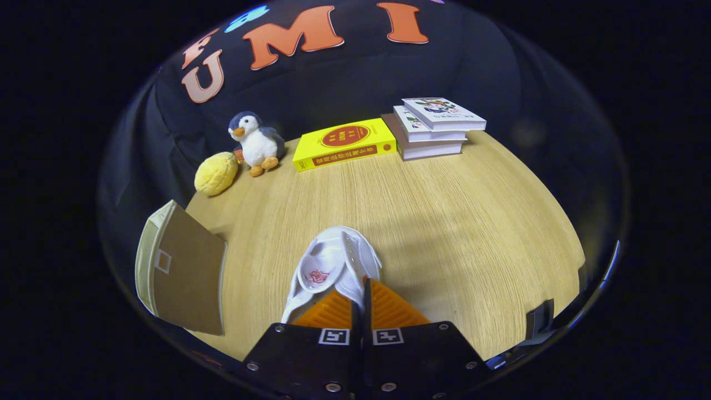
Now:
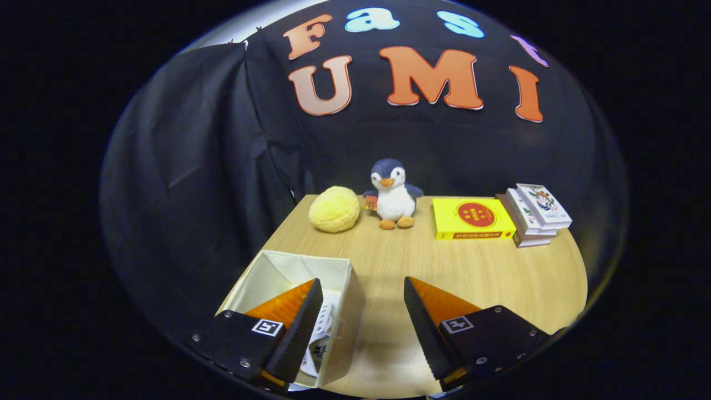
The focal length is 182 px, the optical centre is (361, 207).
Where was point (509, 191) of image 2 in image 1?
[395, 108]
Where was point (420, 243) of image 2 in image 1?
[282, 179]
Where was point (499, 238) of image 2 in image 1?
[376, 154]
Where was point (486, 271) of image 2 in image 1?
[351, 192]
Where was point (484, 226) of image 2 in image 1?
[350, 143]
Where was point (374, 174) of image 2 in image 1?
[229, 129]
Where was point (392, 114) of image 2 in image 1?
[259, 77]
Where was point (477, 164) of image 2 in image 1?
[353, 93]
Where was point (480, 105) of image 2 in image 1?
[340, 42]
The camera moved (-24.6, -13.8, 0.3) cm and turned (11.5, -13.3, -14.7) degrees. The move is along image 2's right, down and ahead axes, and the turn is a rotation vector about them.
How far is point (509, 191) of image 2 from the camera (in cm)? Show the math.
In image 1: (395, 108)
Lens distortion: too large to triangulate
Depth by eye: about 51.6 cm
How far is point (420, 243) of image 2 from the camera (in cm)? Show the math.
In image 1: (282, 179)
Lens distortion: too large to triangulate
Depth by eye: about 47.5 cm
